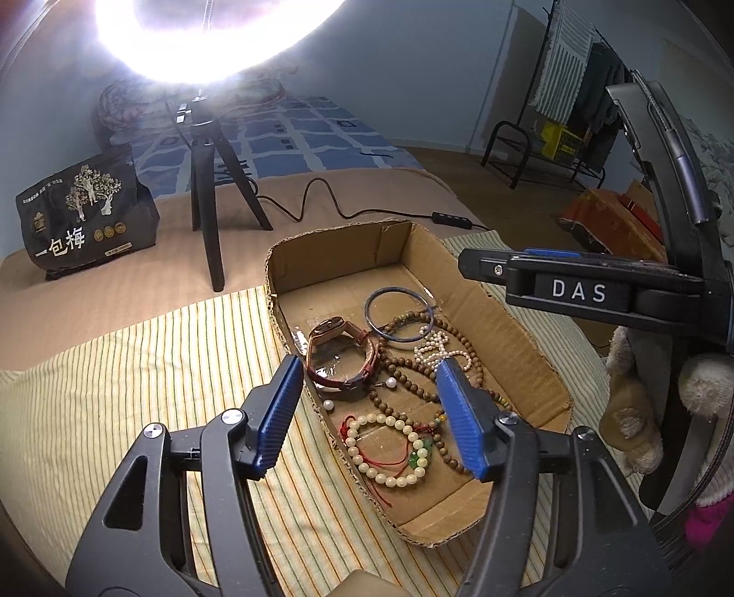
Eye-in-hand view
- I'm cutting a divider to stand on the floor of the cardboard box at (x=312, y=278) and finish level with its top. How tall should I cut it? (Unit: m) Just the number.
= 0.058
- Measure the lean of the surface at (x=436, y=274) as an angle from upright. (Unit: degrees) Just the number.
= 7
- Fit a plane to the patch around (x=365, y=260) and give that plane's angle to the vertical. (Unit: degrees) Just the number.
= 9
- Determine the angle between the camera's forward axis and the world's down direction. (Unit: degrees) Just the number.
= 43
